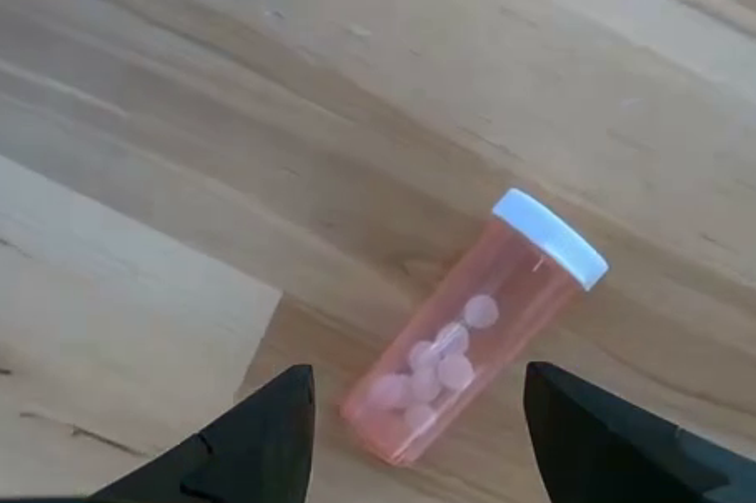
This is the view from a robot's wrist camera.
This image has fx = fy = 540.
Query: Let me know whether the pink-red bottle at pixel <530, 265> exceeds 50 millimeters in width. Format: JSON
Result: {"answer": false}
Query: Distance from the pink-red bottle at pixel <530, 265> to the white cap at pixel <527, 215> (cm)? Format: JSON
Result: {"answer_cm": 1.3}
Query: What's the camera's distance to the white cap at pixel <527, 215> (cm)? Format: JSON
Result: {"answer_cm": 12.3}
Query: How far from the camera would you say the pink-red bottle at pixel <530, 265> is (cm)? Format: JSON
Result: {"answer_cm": 13.0}
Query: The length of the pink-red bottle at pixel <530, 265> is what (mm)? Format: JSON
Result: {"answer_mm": 72}
